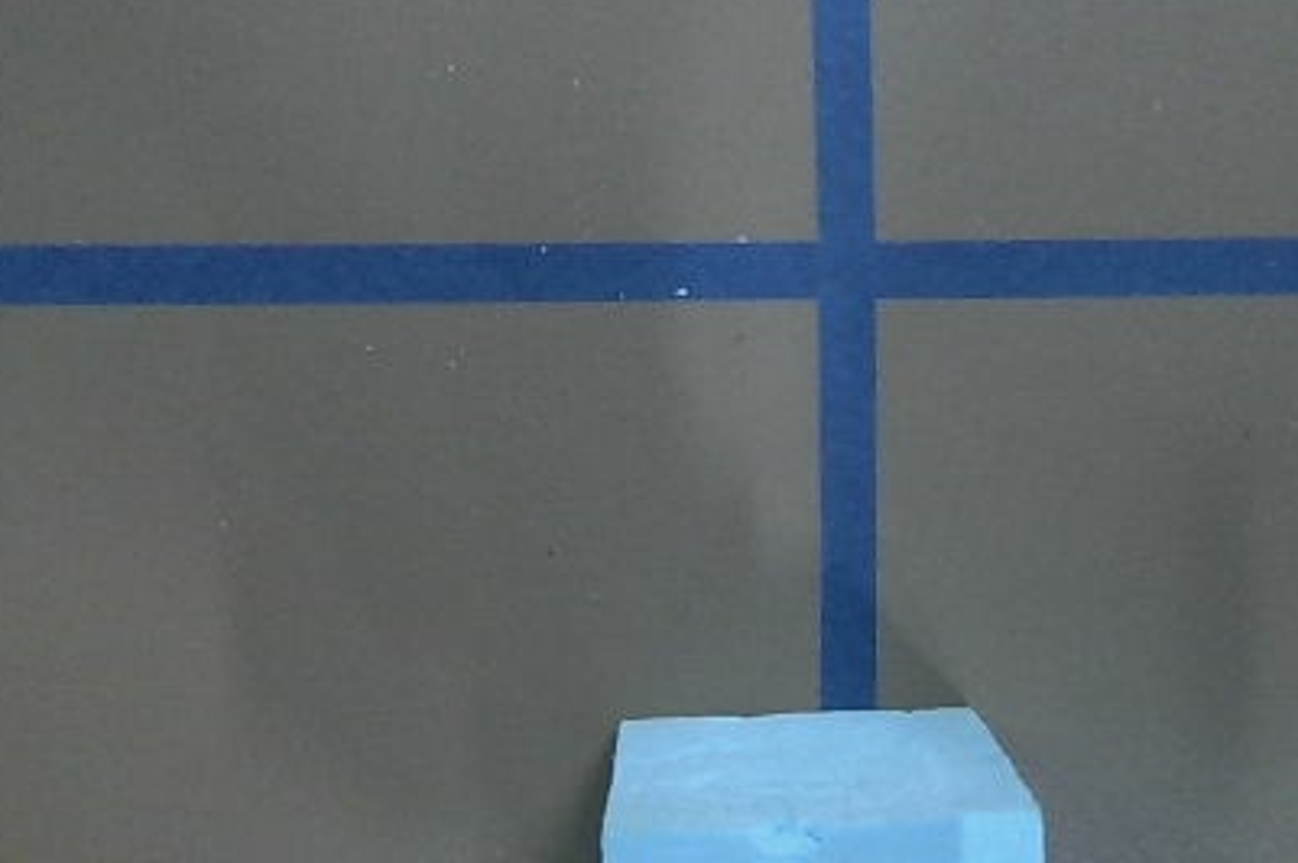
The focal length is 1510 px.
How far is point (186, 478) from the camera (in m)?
0.256
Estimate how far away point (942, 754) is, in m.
0.241
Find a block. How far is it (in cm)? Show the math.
Position in the image: (790, 802)
Edges: (607, 809), (1032, 800)
Size in pixels = √((1032 − 607)² + (809 − 800)²) = 425 px
Actual size ≈ 6.2 cm
Depth = focal length × actual size ÷ size in pixels = 1510 × 6.2 ÷ 425 = 22.0 cm
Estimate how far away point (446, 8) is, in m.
0.253
